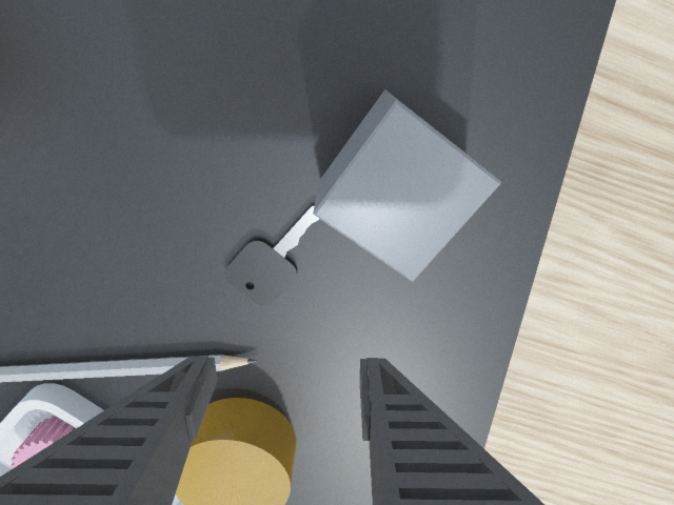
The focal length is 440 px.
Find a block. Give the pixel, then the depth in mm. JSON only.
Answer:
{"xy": [401, 187], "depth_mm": 136}

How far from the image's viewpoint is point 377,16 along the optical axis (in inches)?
6.19

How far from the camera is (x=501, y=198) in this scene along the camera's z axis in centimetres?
18.3

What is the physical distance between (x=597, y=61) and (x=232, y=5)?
13.4 centimetres

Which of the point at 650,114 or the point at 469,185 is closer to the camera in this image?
the point at 469,185

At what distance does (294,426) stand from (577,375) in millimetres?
146

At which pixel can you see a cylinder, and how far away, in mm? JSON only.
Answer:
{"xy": [239, 457], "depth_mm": 208}

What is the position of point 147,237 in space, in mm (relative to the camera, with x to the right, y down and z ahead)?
(-83, -7, 194)

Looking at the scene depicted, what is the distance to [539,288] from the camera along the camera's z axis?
20.0cm

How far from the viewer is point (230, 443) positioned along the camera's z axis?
20.5cm

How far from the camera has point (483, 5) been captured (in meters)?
0.155

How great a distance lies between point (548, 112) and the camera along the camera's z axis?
0.554 ft

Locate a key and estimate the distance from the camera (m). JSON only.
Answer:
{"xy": [268, 264], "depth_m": 0.193}

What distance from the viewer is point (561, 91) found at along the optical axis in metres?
0.166

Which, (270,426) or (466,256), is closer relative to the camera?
(466,256)

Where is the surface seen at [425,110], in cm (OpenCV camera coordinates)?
(3.4, -5.4, 17.0)

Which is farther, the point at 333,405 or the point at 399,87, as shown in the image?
the point at 333,405

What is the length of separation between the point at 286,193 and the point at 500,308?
111 mm

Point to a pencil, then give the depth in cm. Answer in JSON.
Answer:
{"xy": [106, 368], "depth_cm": 21.4}

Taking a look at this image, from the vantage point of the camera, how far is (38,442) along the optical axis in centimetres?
21.8
